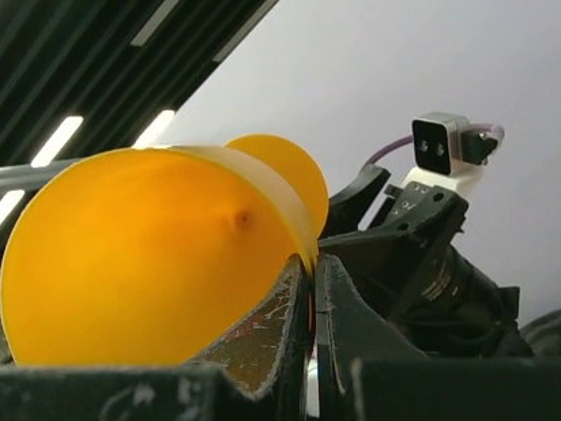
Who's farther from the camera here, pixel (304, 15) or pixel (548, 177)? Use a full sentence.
Of the pair pixel (304, 15) and pixel (548, 177), the one farther out is pixel (304, 15).

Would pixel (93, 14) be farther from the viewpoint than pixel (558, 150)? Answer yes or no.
Yes.

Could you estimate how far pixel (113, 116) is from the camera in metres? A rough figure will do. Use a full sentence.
The distance between the lens and pixel (113, 116) is 3.16 meters.

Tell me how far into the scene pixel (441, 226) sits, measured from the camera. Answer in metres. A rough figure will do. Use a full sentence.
The distance from the camera to pixel (441, 226) is 0.33 meters.

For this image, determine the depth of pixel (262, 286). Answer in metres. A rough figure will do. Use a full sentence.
From the viewpoint of this photo, pixel (262, 286) is 0.18 meters away.

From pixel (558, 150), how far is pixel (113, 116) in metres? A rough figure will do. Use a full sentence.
The vector from pixel (558, 150) to pixel (113, 116) has a length of 2.83 meters.

